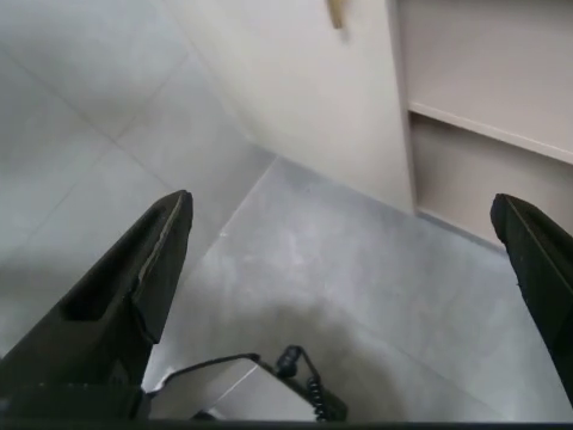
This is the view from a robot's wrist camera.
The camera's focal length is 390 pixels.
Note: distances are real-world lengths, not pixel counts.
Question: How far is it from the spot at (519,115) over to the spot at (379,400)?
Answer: 0.549 m.

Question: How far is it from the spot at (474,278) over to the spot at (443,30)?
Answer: 0.463 m.

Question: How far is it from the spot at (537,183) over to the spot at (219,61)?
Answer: 0.581 m.

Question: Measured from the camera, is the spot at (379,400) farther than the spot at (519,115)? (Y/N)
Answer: Y.

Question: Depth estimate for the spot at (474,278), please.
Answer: 0.740 m.

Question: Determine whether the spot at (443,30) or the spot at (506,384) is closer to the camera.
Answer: The spot at (443,30).

